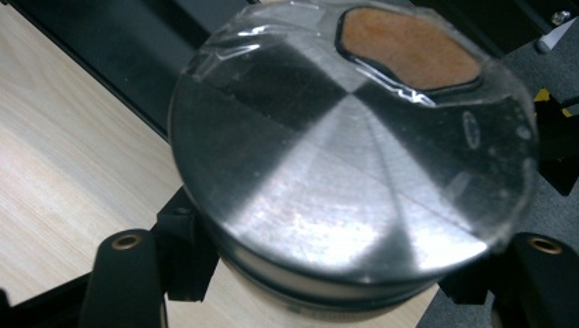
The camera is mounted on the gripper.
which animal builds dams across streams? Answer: The beaver
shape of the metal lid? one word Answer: Round
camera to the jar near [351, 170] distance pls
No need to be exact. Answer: 6 cm.
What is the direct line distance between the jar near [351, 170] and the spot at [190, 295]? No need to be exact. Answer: 5 cm.
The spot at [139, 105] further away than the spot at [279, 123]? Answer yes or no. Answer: Yes.
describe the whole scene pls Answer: A round container with a shiny brushed metal lid sits between two black gripper fingers, seen from above. Clear plastic film with a brown patch covers part of the lid. Below is a light wood-grain surface, with black equipment and grey flooring around the edges.
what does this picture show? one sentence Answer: A close-up from above of a metal-lidded round container between black gripper fingers, over a light wood-look surface.
